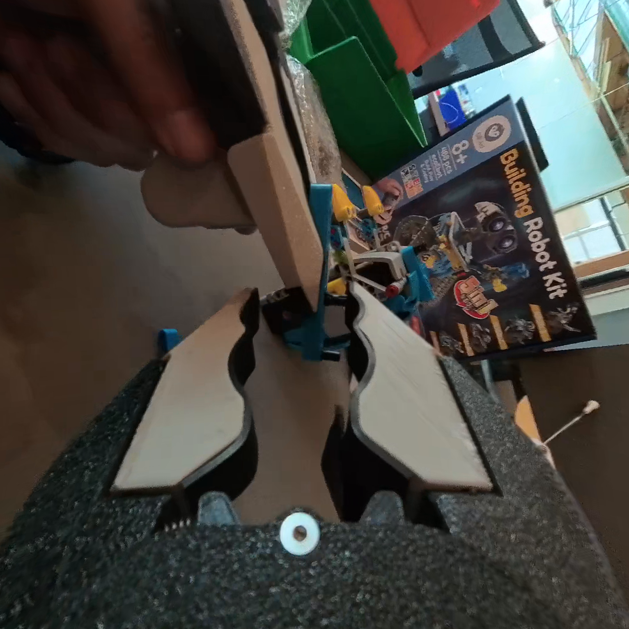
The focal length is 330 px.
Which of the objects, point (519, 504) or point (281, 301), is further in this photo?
point (281, 301)

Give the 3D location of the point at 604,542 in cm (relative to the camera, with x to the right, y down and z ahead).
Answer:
(30.4, 24.0, 35.3)

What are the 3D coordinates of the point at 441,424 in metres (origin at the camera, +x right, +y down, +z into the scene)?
(0.028, 0.025, 0.074)

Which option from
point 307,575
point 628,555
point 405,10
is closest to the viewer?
point 307,575

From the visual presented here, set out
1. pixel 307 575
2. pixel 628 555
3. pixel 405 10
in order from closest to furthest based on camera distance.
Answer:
pixel 307 575 < pixel 628 555 < pixel 405 10

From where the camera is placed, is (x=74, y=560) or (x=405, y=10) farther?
(x=405, y=10)

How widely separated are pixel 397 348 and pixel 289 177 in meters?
0.063

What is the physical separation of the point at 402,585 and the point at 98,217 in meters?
0.208

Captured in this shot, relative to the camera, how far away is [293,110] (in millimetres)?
134

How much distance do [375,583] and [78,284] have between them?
177 millimetres

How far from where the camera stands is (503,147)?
45.0 centimetres

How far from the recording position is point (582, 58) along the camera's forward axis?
4.036 m

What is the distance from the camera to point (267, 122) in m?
0.096

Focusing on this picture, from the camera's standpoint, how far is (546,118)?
370.4cm

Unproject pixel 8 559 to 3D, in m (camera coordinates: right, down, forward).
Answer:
(-0.048, 0.039, 0.049)

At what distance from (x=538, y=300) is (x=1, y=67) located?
50.3 cm

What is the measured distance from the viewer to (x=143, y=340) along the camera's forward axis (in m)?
0.179

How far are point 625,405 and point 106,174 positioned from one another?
564 mm

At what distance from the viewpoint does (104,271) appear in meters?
0.173

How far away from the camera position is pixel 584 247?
3860 mm

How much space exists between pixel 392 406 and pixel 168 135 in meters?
0.103

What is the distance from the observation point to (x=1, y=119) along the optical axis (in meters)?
0.135
